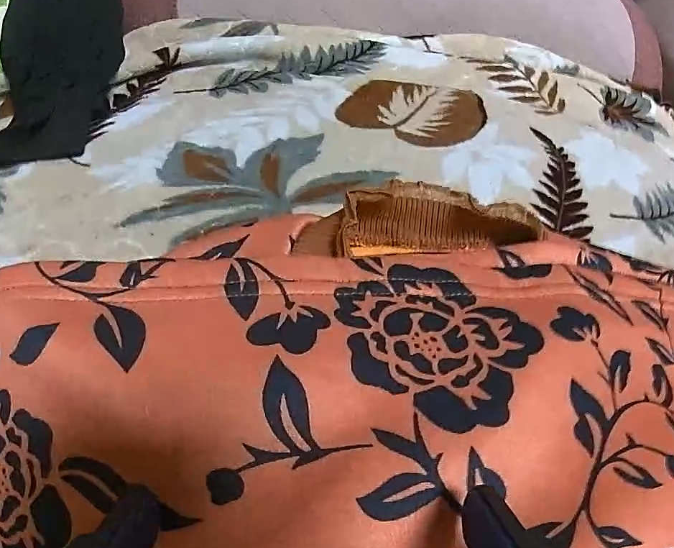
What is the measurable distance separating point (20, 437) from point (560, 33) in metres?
0.685

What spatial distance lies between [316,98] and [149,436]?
324 millimetres

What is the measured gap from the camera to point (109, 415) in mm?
122

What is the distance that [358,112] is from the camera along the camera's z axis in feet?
1.168

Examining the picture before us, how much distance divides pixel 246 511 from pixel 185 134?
0.294m

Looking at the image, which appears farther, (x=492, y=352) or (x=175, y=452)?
(x=492, y=352)

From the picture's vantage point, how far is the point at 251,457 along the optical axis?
4.68 inches

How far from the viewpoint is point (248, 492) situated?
11.1 centimetres

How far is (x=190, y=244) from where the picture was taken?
0.670ft

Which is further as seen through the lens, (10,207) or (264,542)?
(10,207)

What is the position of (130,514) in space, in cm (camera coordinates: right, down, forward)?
(-4.7, 5.2, 8.0)

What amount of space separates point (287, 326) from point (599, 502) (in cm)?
12.4

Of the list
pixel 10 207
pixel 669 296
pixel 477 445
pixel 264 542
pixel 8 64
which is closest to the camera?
pixel 264 542

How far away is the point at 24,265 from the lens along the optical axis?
150 millimetres

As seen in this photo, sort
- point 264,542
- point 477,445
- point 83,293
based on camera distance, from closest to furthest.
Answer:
point 264,542 < point 477,445 < point 83,293

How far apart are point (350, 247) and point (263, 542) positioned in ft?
0.427

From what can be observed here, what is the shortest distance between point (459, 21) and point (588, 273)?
1.402 feet

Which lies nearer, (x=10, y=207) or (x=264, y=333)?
(x=264, y=333)

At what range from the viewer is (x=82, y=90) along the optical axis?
33.9cm

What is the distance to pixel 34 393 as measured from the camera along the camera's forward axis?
0.408 feet

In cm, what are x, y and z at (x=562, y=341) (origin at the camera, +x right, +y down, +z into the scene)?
(9.1, 2.3, 15.9)

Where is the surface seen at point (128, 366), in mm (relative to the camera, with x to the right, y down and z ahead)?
(-69, 29, 133)

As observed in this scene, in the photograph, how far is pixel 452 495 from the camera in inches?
4.40
